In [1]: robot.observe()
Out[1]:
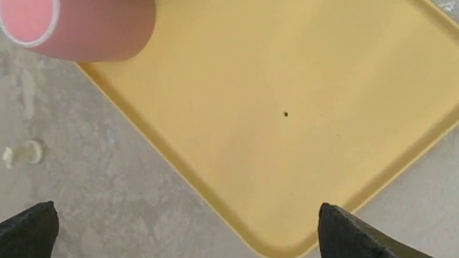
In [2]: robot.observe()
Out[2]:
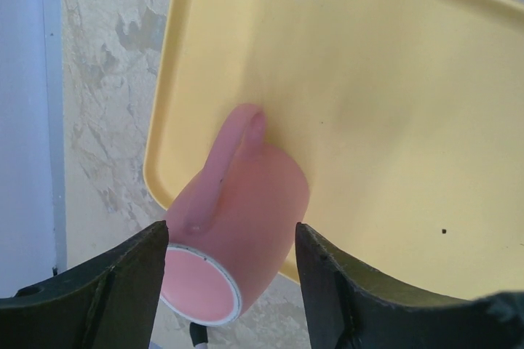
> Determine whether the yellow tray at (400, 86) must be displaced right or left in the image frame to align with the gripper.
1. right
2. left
2. left
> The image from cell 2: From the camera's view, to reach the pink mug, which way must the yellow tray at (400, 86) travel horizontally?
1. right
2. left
2. left
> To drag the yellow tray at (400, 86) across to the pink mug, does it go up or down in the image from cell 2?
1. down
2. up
1. down
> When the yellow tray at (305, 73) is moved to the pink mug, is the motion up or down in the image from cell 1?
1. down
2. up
2. up
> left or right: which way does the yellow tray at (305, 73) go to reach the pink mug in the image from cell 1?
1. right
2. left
2. left
